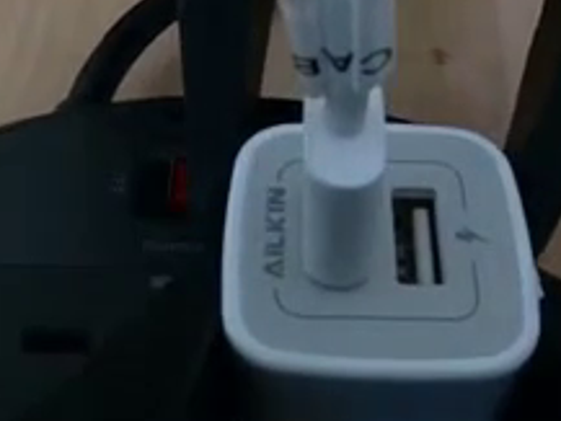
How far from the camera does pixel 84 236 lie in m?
0.15

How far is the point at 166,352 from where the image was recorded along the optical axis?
0.254ft

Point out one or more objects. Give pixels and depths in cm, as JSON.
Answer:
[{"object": "white charger", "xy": [378, 282], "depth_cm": 8.6}, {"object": "USB", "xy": [327, 153], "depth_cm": 8.1}]

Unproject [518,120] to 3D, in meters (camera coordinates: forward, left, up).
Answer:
(0.143, -0.041, 0.016)

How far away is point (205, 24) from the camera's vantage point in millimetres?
137

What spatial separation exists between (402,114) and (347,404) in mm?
129

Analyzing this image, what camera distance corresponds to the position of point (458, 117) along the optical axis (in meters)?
0.20

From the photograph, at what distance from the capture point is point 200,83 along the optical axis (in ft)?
0.46

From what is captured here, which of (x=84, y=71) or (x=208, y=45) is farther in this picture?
(x=84, y=71)

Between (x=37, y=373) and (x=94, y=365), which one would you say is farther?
(x=37, y=373)

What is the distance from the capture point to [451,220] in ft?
0.29

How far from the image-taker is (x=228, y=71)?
5.50 inches

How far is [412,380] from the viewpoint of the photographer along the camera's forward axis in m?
0.08

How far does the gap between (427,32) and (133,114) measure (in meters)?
0.09

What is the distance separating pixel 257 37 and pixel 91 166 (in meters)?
0.04

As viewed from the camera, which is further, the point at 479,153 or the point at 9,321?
the point at 9,321

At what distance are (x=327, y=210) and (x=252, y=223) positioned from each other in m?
0.01

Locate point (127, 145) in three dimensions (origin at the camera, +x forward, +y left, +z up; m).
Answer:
(0.164, 0.030, 0.013)
